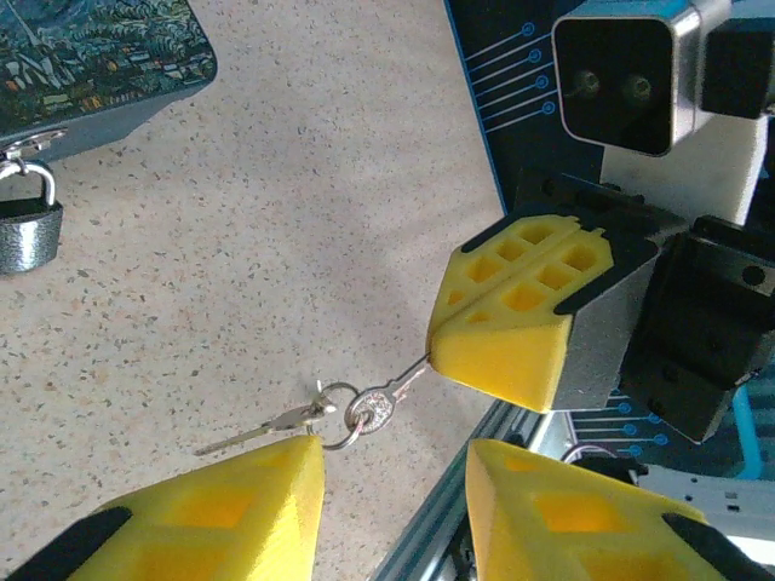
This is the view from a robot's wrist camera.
Prompt: Where does the padlock sit, left or right, with respect to the gripper?
Response: Left, as far as I can tell.

Prompt: How far is the padlock in front of your fingers, counting only the direction they point? Give it in inches.
Response: Around 4.0 inches to go.

